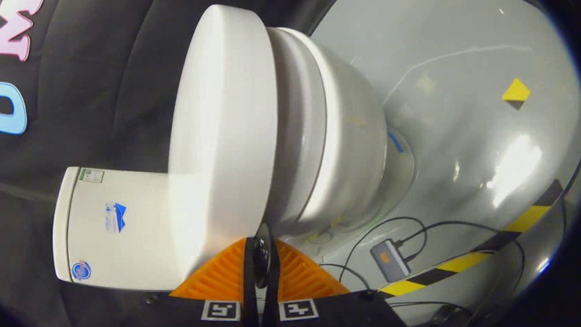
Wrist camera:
The spot at pixel (x=420, y=68) lies at roughly 41.3 cm from the camera.
With the spot at pixel (x=421, y=42) set to zero depth, the spot at pixel (x=115, y=159) sits at 45.7 cm.
In the comparison between the spot at pixel (x=410, y=21) and the spot at pixel (x=146, y=101), the closer to the camera is the spot at pixel (x=410, y=21).
Taking depth into account, the spot at pixel (x=115, y=159) and the spot at pixel (x=417, y=80) are 125.0 cm apart.
